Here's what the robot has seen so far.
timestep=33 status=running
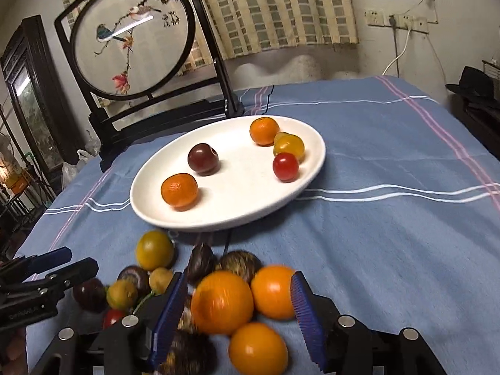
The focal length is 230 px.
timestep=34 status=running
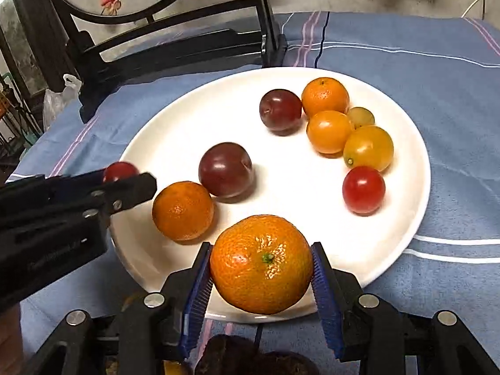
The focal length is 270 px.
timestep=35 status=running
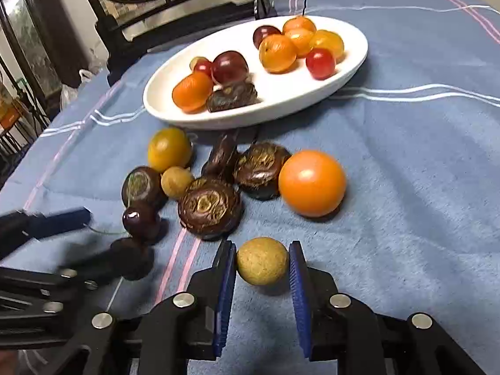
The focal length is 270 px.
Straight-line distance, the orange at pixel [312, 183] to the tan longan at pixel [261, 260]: 5.2 centimeters.
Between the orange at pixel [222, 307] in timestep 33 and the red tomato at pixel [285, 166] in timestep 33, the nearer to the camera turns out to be the orange.
